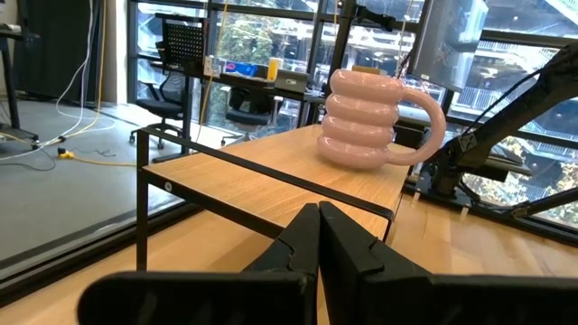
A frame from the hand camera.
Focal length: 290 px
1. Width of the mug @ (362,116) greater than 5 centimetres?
Yep.
